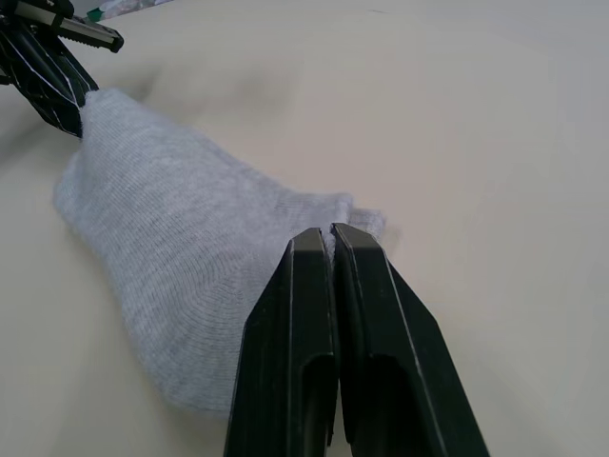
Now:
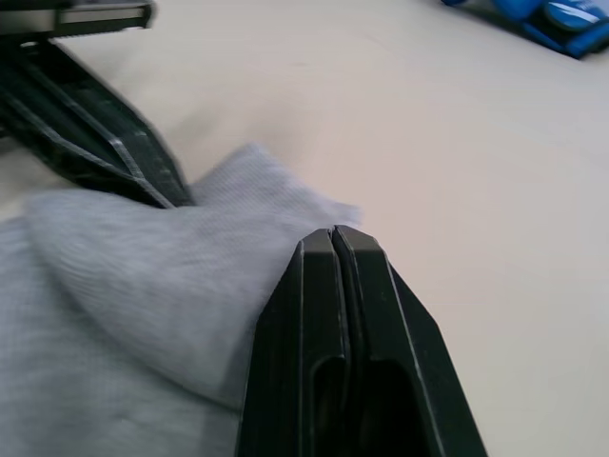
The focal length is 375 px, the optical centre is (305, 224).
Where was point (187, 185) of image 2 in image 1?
moved
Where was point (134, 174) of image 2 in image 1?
moved
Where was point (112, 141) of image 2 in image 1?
moved
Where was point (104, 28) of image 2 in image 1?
moved
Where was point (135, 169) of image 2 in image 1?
moved
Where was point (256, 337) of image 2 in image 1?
on the gripper
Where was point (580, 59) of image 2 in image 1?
out of view
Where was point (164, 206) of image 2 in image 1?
moved
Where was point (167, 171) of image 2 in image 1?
moved
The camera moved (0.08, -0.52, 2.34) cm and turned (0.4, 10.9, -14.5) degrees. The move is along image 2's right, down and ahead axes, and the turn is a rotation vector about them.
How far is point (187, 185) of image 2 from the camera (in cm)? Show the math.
Same point in image 1: it moved, so can't triangulate
Depth by eye ≈ 11.9 cm
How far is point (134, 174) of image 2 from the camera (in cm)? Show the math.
Same point in image 1: it moved, so can't triangulate
Depth by eye ≈ 10.6 cm
